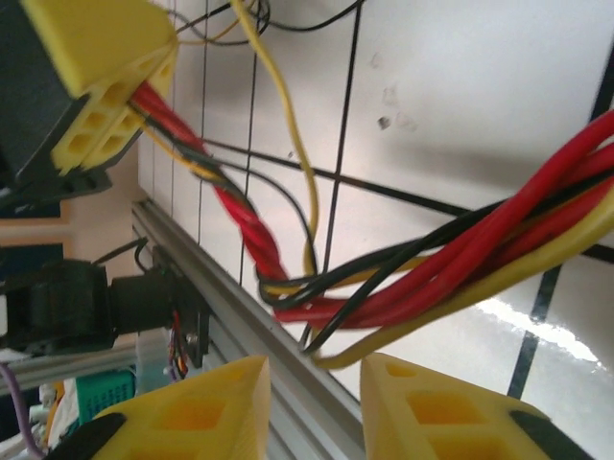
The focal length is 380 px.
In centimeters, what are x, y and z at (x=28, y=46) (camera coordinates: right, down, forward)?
(-8.0, -5.4, 10.8)

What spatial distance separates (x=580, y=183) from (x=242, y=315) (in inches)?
9.51

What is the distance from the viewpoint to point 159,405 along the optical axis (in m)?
0.067

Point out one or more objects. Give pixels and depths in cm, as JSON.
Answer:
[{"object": "rail", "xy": [230, 326], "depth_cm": 30.0}]

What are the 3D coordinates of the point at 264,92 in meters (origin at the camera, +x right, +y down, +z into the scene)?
(-0.026, -0.088, 0.235)

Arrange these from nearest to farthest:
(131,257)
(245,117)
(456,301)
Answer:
(456,301) < (245,117) < (131,257)

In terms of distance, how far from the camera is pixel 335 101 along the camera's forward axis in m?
0.177

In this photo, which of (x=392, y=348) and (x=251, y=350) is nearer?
(x=392, y=348)

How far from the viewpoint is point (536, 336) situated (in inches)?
4.21

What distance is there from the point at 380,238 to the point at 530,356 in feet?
0.225

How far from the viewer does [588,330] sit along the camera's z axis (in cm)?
9.6

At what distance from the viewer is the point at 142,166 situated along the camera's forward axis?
0.577 meters

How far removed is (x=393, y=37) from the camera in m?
0.144

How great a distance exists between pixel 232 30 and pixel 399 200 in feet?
0.659

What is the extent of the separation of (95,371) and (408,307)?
2.485 ft

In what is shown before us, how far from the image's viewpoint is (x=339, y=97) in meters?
0.174

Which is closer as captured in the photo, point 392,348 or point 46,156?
point 46,156

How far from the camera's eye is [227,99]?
11.17 inches
